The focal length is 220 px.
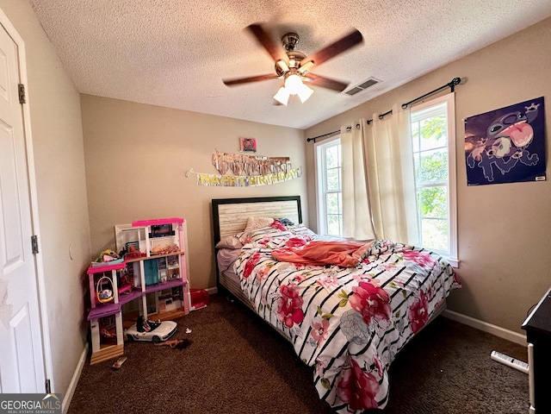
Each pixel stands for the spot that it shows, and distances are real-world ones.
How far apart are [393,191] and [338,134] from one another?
4.17 ft

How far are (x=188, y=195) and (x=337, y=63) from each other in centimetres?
235

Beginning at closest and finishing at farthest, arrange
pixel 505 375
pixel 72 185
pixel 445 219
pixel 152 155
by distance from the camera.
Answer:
pixel 505 375, pixel 72 185, pixel 445 219, pixel 152 155

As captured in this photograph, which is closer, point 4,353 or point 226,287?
point 4,353

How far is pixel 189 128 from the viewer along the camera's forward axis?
3068 mm

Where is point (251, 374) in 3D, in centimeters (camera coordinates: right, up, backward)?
(-18, -125, -167)

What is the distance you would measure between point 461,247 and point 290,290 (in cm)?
186

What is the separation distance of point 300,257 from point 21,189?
1.92 metres

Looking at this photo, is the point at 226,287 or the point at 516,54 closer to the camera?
the point at 516,54

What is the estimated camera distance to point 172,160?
296 centimetres

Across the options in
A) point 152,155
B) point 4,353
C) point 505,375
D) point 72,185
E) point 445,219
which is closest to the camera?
point 4,353

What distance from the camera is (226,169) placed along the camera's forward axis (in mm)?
3336

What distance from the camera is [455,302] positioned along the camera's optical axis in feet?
7.48

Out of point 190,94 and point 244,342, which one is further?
point 190,94

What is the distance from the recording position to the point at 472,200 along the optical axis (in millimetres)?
2137

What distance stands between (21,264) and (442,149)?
3418 mm

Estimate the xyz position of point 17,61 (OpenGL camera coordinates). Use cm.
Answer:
(-138, 78, -120)

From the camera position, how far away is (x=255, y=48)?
1.88 metres

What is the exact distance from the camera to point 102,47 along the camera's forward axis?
1.81 m

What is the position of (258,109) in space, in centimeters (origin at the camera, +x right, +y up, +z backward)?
(-23, 135, -312)

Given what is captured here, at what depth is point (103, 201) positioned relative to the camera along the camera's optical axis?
257 centimetres

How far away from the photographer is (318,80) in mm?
1974

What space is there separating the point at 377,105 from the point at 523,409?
2935 millimetres
